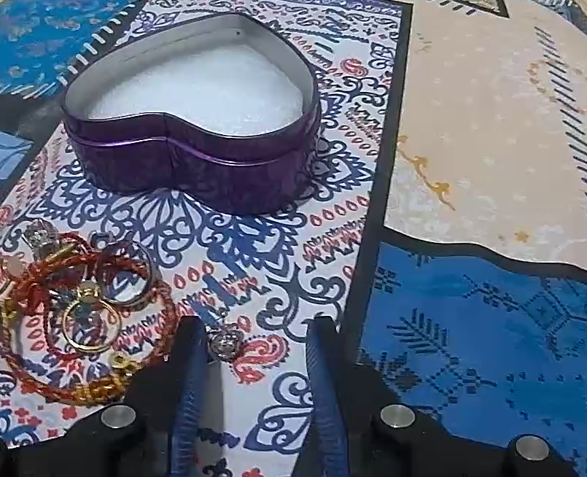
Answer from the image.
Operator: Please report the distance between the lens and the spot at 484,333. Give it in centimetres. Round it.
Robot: About 13 centimetres
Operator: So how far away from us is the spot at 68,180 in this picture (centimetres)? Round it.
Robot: About 17 centimetres
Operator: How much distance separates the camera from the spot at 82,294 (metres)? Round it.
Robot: About 0.14 metres
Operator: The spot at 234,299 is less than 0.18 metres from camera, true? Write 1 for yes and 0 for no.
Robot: 1
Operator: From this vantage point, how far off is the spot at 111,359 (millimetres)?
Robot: About 125 millimetres
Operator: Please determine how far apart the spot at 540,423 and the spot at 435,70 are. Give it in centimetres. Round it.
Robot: About 19 centimetres
